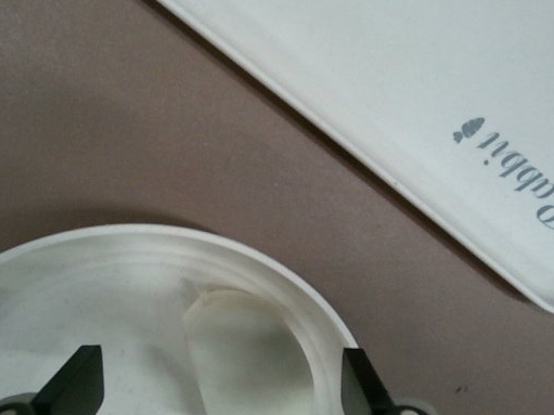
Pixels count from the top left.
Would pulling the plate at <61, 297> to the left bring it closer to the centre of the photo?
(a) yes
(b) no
(b)

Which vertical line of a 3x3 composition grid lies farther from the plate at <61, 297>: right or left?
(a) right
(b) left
(a)

